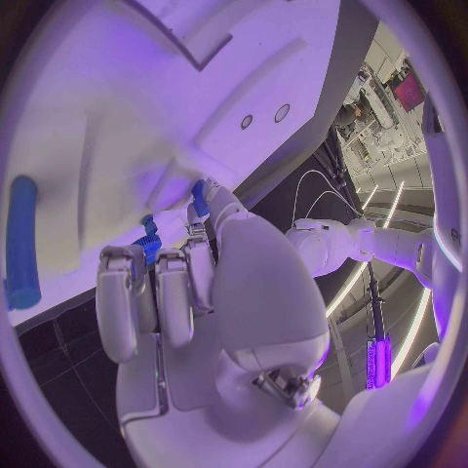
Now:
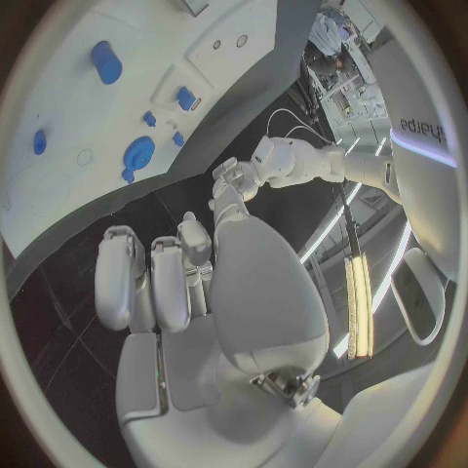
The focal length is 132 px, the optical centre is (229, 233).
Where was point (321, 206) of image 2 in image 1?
[343, 269]
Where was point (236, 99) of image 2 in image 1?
[263, 176]
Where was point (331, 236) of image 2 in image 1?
[351, 294]
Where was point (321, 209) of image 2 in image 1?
[343, 272]
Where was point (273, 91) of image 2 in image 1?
[302, 158]
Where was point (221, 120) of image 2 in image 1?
[245, 196]
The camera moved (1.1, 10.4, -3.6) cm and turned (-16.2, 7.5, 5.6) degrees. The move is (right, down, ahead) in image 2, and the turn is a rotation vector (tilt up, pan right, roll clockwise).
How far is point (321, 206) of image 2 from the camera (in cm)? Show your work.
In image 1: (343, 269)
Lens distortion: too large to triangulate
Depth by eye ≈ 117.9 cm
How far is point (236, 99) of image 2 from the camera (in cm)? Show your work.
In image 1: (263, 176)
Lens distortion: too large to triangulate
Depth by eye ≈ 29.4 cm
